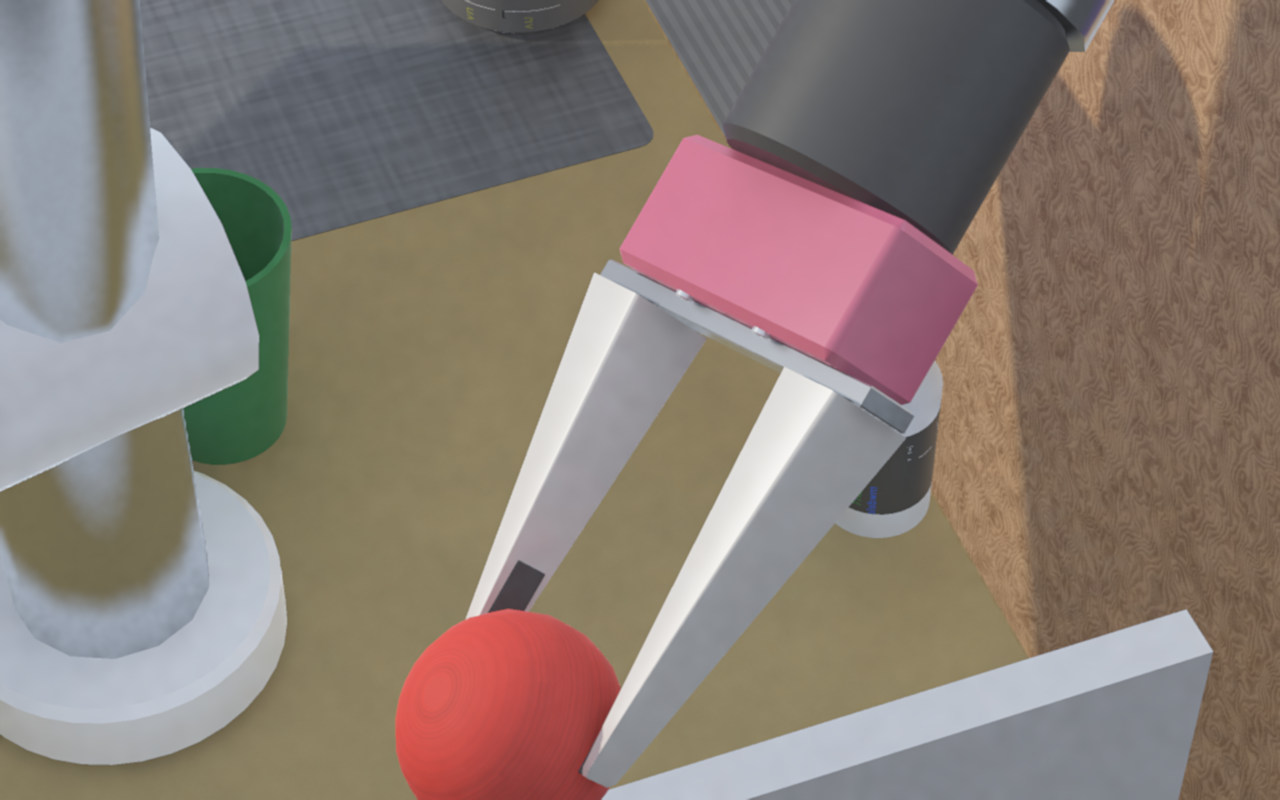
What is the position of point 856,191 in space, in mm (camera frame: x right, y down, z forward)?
(55, -53, 758)

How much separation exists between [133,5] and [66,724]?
329mm

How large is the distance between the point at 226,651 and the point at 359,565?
3.58 inches

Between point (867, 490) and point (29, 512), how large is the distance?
33.9cm

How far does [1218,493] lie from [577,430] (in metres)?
0.864

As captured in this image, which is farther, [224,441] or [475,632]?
[224,441]

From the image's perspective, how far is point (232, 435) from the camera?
1241 mm

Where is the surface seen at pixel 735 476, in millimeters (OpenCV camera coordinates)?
(24, 19, 755)

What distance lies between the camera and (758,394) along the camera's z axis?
128.4cm

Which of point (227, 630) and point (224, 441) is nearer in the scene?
point (227, 630)

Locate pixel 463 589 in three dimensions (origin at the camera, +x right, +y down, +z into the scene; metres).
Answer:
(-0.072, 0.077, 1.212)

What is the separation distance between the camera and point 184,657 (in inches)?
45.05

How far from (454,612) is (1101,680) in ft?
0.956

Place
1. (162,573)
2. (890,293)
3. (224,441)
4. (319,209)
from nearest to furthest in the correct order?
(890,293) < (162,573) < (224,441) < (319,209)

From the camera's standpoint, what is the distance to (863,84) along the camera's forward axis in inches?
29.83

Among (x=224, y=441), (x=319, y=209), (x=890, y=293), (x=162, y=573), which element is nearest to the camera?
(x=890, y=293)

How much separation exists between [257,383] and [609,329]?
0.441 meters

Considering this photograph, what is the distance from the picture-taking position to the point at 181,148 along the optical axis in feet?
4.551

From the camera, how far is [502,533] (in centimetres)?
81.2

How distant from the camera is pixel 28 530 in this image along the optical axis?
109.4cm

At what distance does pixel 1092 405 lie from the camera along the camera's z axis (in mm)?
1740

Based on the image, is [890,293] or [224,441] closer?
[890,293]

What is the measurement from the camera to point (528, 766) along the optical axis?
2.476 feet
